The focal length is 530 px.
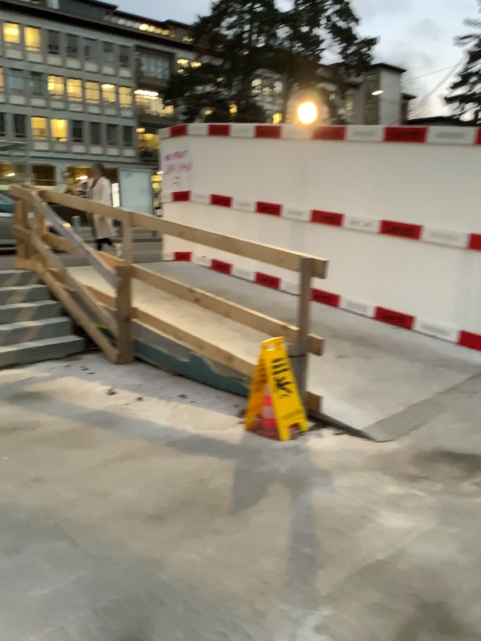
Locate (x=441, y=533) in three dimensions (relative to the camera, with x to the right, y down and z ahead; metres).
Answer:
(0.90, 0.99, 2.38)

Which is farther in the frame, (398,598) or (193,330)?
(193,330)

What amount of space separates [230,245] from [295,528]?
2.29 metres

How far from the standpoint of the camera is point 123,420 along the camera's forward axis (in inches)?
150

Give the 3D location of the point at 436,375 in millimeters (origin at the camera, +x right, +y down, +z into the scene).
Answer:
(1630, 516, 4414)

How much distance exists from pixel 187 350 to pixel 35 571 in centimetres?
284

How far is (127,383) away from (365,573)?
3025mm

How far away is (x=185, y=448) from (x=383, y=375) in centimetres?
187

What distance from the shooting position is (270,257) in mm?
3775

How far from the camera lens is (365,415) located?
3641 mm

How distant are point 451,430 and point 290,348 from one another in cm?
117

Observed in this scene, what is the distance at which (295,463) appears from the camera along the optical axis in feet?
10.0

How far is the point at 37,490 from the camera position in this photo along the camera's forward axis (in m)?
2.79

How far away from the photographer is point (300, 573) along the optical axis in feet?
6.96

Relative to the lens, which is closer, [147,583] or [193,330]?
[147,583]

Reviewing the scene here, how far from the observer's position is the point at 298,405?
11.4 feet

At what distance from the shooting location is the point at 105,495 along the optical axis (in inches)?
107

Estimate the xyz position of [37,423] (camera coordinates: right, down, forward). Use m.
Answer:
(-1.44, 0.78, 3.79)

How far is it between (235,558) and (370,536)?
0.62 meters

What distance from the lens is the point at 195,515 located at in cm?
253
